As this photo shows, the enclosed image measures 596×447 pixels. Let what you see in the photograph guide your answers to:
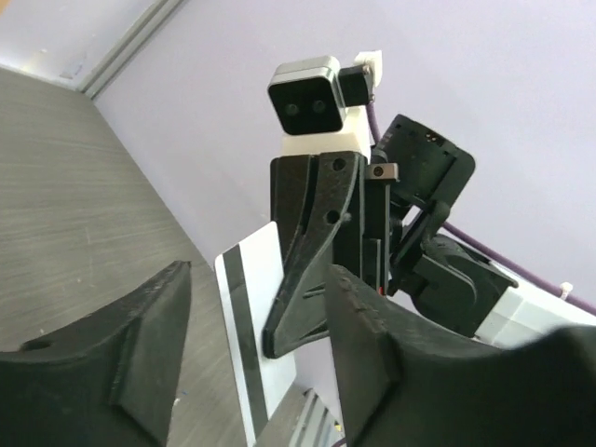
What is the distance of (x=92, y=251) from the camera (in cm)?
48.2

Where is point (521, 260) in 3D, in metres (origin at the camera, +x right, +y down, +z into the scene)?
(0.339, 0.056, 0.640)

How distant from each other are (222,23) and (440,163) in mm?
570

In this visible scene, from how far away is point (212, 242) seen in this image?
2.425 feet

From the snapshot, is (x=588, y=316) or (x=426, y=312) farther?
(x=588, y=316)

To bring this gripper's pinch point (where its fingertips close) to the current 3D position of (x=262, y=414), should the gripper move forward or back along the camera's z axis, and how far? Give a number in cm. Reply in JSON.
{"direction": "forward", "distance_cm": 2.3}

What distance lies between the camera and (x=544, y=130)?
620 millimetres

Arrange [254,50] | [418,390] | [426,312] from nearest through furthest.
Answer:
[418,390]
[426,312]
[254,50]

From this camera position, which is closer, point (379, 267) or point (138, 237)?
point (379, 267)

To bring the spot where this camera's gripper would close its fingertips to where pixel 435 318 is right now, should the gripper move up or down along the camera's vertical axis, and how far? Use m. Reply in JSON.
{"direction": "down", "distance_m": 0.050}

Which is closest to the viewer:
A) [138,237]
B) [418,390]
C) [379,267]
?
[418,390]

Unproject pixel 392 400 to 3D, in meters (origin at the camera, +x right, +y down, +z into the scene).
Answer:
(0.018, 0.034, 0.079)

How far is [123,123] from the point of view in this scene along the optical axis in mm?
762

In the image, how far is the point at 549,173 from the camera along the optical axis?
62.2cm

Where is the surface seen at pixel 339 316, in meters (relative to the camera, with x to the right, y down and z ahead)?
(0.013, 0.029, 0.128)

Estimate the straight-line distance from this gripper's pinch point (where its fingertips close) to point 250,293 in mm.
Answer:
21

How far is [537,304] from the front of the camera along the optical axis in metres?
0.310

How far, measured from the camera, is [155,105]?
74.7cm

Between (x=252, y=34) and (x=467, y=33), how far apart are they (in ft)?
1.129

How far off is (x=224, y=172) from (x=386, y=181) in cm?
52.3

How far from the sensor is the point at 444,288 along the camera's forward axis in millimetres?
297

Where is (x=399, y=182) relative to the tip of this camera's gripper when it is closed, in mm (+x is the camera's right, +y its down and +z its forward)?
(88, -49, 152)

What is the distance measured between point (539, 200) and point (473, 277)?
40.4 cm

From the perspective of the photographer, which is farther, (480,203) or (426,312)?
(480,203)

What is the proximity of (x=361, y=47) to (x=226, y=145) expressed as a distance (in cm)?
28.0

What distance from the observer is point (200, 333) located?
1.854 ft

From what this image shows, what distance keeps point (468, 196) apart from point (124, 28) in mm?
667
